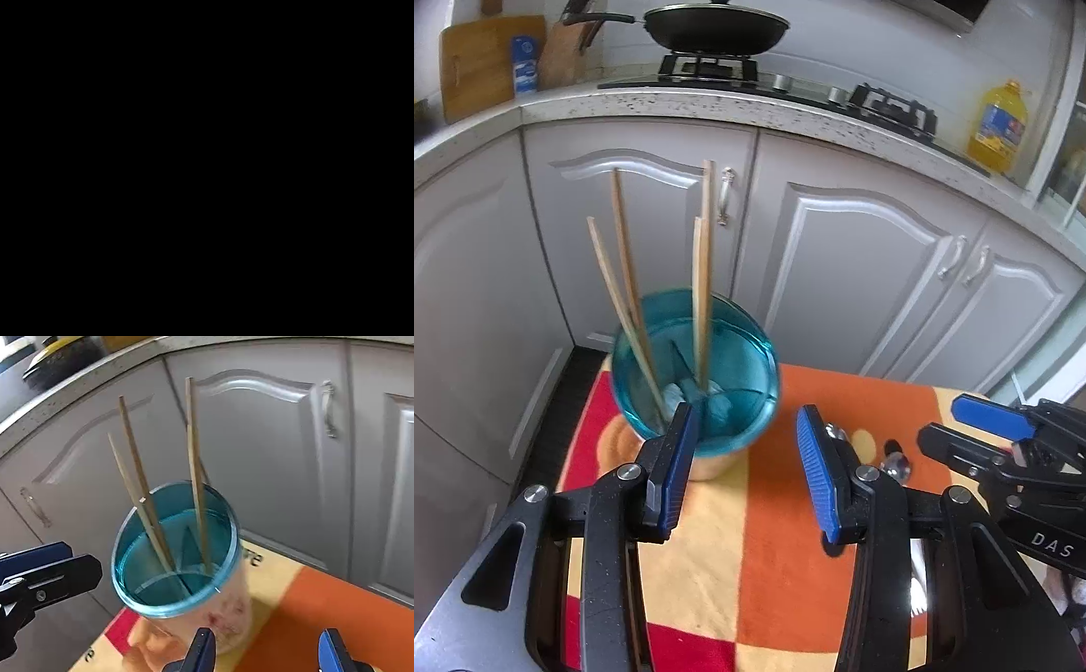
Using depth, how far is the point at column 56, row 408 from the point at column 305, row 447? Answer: 0.502 m.
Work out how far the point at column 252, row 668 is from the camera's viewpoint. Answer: 0.267 m.
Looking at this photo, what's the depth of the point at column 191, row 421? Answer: 0.261 m.
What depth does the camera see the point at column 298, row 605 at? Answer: 0.304 m.
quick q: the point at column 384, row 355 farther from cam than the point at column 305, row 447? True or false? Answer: False.
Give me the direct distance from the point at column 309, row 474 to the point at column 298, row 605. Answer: 0.371 m.
